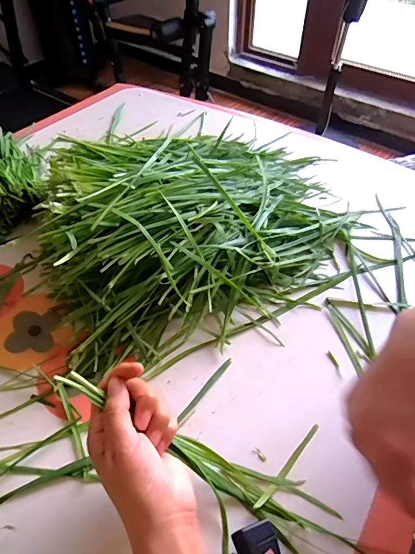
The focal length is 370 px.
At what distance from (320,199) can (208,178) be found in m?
0.211

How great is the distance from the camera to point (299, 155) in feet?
2.133

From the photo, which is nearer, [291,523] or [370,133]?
[291,523]

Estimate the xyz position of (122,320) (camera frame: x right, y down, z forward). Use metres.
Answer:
(-0.089, 0.046, 0.388)

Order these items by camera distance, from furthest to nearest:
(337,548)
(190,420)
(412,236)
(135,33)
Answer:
(135,33) → (412,236) → (190,420) → (337,548)

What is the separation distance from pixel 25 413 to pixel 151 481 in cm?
17.6

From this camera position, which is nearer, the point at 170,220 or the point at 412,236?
the point at 170,220

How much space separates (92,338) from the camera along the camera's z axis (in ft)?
1.234

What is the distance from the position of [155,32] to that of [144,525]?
7.118ft

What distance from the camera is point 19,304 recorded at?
43.5 centimetres

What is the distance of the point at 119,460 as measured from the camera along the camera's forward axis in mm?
245

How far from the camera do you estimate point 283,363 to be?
0.385 meters

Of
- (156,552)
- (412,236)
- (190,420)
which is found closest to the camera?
(156,552)

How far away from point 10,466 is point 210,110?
70.6 cm

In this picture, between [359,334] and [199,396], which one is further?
[359,334]

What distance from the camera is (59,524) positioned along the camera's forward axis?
0.289 metres

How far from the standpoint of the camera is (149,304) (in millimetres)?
394

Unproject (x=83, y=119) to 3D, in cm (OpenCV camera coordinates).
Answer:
(-24.7, -31.5, 74.3)

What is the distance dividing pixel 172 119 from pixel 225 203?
40.3cm

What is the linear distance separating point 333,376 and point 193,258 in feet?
0.610

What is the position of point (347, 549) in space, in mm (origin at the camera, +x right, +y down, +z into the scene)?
(106, 207, 283)

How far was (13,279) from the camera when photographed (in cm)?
46.1

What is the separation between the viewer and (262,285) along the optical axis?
446mm
